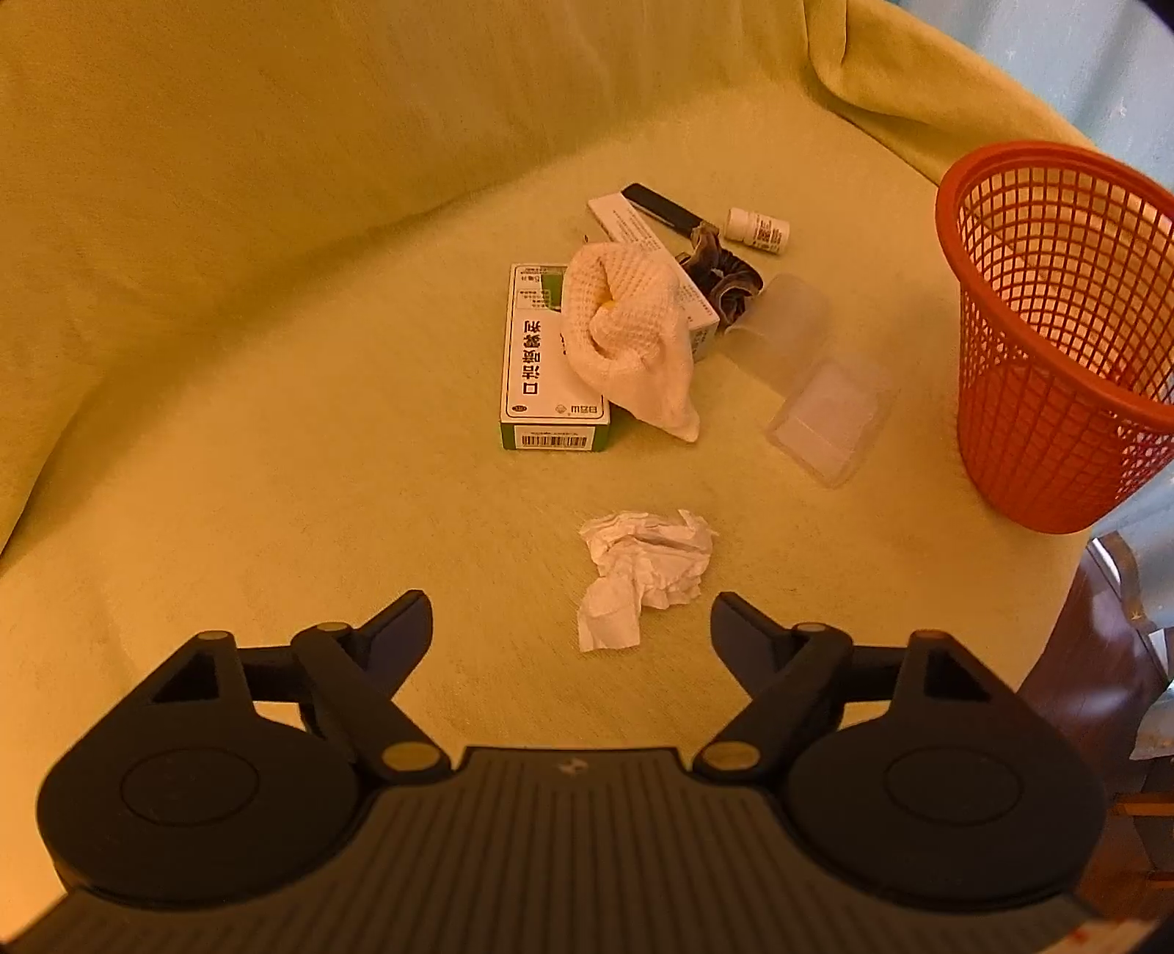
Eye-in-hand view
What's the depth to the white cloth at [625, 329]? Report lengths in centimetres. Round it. 24 centimetres
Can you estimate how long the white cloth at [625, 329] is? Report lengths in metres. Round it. 0.08 metres
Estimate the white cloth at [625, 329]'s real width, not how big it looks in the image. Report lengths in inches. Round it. 2 inches
